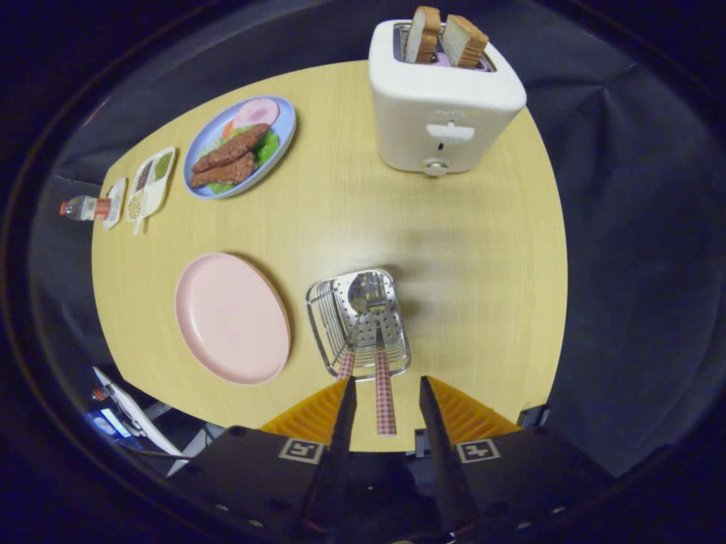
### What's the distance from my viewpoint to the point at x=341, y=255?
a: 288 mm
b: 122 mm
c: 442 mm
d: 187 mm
a

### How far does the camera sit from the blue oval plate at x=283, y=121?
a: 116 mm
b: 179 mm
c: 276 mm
c

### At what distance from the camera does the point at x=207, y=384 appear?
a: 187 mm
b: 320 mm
b

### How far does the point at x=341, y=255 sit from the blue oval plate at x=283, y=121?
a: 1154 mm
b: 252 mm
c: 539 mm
b

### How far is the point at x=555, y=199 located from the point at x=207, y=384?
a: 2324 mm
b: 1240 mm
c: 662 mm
c

